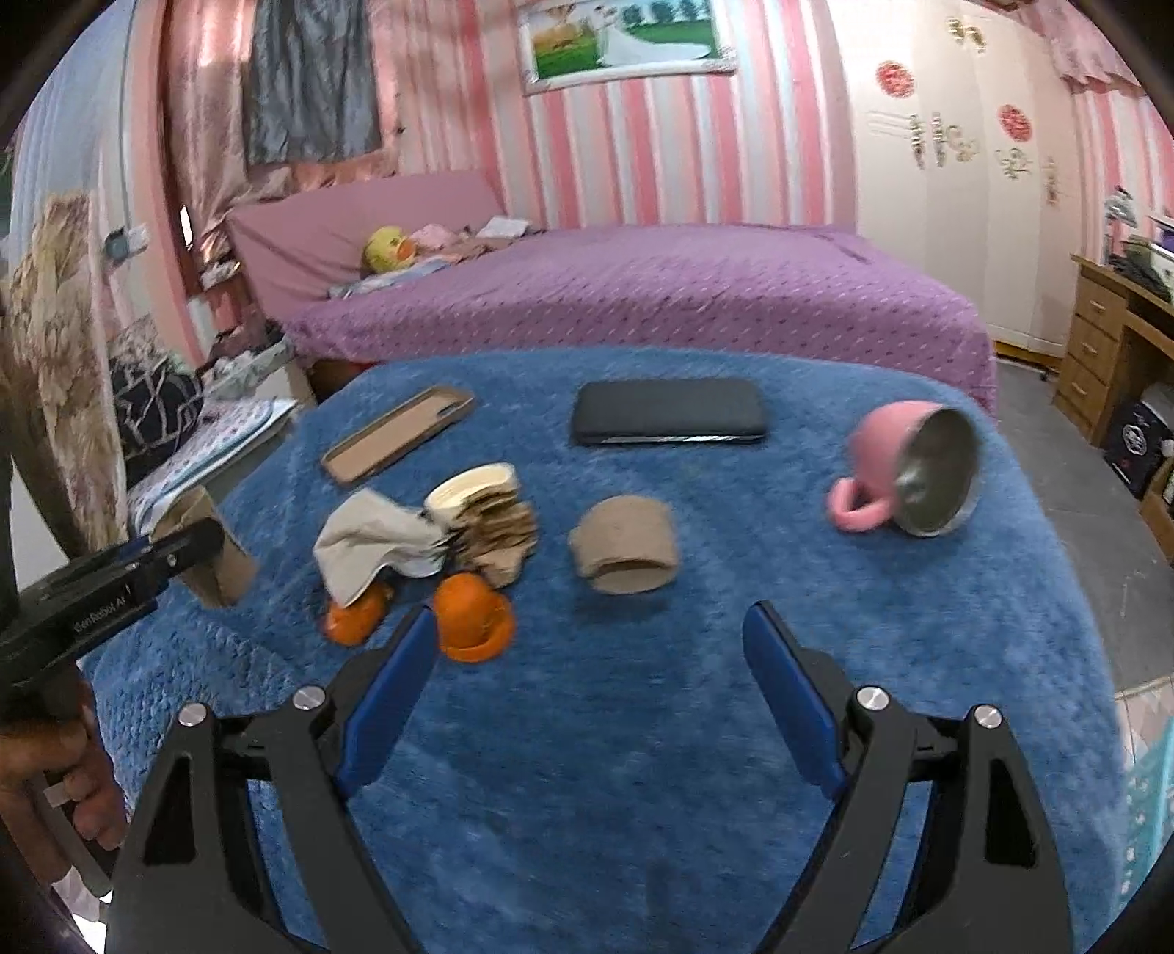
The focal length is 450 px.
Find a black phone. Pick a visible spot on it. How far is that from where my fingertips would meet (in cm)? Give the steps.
Where the fingertips would meet: at (591, 607), depth ≈ 12.9 cm
Black phone: at (668, 420), depth ≈ 33.7 cm
Ahead = object depth - fingertip depth = 33.7 - 12.9 = 20.8 cm
Right of the fingertips ≈ 6.0 cm
Down from the fingertips ≈ -8.3 cm
Straight-line distance = √(ahead² + right² + down²) = √(20.8² + 6.0² + (-8.3)²) = 23.2 cm
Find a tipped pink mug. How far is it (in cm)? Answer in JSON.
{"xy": [910, 470], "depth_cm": 24.2}
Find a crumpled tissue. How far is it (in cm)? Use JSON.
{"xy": [371, 540], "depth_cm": 24.5}
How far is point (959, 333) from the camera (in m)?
0.689
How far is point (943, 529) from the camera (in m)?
0.212
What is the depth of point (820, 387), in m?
0.360
